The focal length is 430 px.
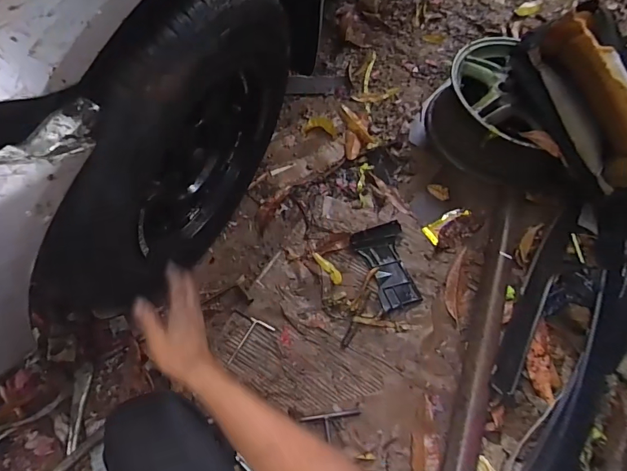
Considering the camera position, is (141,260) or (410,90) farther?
(410,90)

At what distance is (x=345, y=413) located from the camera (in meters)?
0.898

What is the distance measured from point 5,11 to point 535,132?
49.87 inches

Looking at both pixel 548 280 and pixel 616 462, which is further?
pixel 548 280

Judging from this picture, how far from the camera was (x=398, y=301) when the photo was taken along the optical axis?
1.049 m

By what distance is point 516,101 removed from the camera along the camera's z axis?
4.201ft

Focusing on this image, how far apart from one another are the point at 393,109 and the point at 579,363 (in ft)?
2.933

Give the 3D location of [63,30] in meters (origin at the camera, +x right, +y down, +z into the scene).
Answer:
(-0.205, -0.168, 0.337)

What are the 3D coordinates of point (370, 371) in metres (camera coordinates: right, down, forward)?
(0.125, 0.302, 0.968)

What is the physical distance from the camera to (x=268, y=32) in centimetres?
76.2

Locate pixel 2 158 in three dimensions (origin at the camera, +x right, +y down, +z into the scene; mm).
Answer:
(-270, -67, 354)

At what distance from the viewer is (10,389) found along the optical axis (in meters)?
0.849

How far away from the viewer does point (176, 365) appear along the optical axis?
528 mm

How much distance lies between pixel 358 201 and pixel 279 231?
0.801 ft

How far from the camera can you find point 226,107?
841 millimetres

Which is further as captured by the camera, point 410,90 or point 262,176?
point 410,90

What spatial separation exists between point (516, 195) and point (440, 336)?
1.786ft

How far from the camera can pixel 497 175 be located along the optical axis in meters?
1.314

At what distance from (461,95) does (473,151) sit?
16.5 cm

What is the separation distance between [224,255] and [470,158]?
2.604 ft

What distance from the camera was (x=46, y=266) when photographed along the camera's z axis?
3.011 feet

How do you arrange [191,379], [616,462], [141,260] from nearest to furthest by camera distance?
[191,379] < [141,260] < [616,462]

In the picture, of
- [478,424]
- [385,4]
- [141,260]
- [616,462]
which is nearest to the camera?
[141,260]
